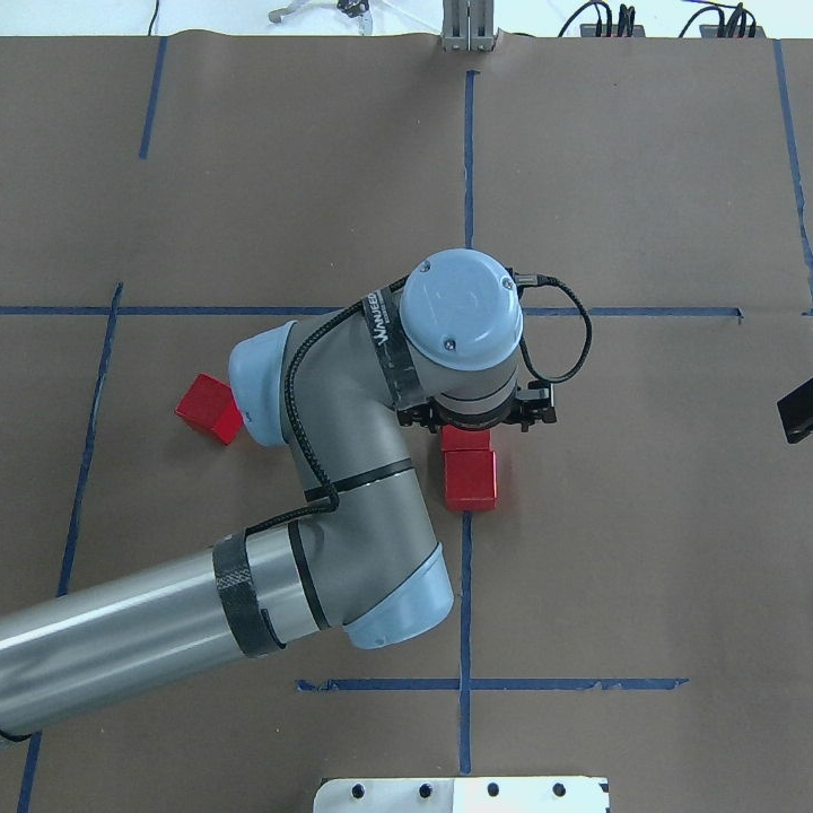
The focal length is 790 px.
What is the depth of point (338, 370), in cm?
50.5
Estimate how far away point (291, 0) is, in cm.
119.7
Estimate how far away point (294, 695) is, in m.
0.756
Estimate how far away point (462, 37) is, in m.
1.011
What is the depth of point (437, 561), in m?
0.525
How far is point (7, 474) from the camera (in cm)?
82.6
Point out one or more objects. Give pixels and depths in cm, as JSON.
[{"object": "aluminium frame post", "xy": [468, 25], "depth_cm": 99.3}]
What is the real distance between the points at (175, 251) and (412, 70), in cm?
38.1
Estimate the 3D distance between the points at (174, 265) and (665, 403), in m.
0.581
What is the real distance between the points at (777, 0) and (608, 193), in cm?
53.3
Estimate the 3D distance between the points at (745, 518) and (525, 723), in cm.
30.4
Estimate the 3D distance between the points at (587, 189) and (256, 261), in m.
0.405
